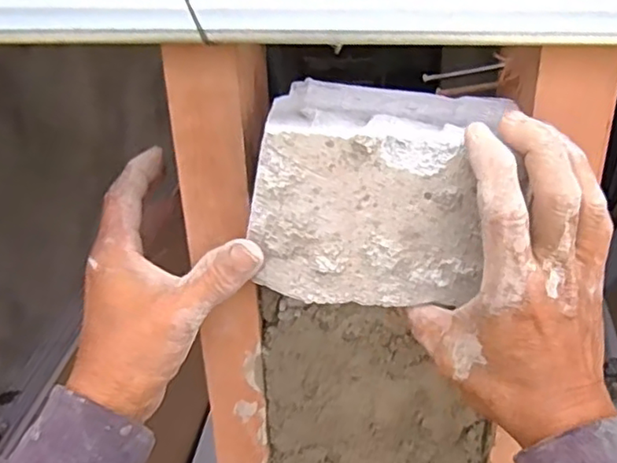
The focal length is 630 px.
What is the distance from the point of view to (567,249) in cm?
30.4

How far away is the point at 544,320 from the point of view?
30.5 centimetres

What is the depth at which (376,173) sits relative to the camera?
1.084 feet

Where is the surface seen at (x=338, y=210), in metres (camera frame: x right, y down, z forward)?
(0.019, -0.011, 0.345)

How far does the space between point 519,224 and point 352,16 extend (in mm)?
144

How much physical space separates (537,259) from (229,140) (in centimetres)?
18.8

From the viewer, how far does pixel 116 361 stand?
357 millimetres

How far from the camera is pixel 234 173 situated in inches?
15.06

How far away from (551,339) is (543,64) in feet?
0.498

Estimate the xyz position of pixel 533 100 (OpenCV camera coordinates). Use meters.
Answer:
(0.131, -0.075, 0.348)

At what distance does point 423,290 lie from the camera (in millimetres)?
362

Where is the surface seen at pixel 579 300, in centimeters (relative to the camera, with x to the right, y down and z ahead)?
(14.4, 3.6, 31.5)

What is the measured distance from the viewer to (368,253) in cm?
35.4

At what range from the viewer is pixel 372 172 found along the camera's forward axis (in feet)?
1.085

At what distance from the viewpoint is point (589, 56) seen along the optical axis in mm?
333
